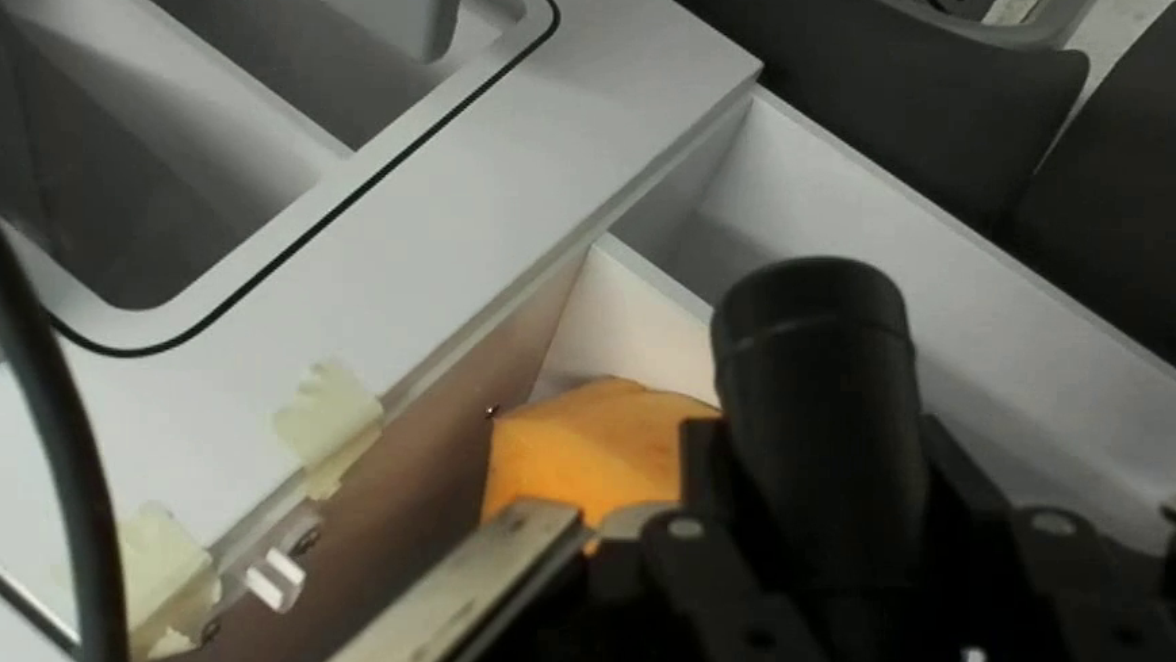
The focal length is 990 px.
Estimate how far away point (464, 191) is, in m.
0.29
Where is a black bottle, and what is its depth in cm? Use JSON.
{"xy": [818, 368], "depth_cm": 14.5}
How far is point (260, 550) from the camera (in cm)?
22.8
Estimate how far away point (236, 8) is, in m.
0.34
